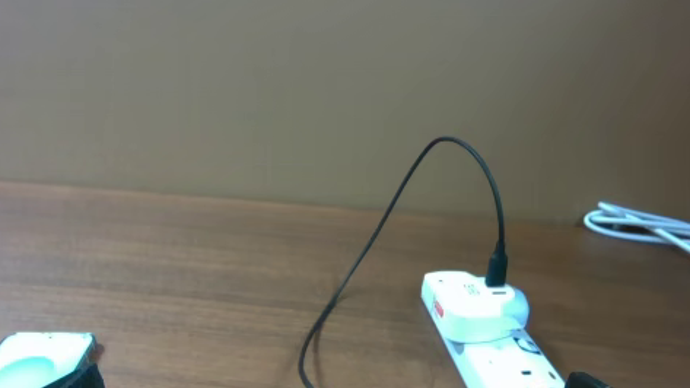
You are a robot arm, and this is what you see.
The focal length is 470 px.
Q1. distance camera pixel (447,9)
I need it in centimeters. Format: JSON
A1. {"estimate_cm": 56.7}

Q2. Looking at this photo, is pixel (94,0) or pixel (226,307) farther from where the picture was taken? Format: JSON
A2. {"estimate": "pixel (94,0)"}

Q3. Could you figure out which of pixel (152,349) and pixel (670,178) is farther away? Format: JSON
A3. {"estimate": "pixel (670,178)"}

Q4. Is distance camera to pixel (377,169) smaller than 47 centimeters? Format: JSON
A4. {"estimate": false}

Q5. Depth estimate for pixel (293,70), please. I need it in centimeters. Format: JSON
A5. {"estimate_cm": 59.3}

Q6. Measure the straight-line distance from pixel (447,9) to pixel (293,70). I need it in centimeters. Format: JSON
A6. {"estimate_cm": 19.5}

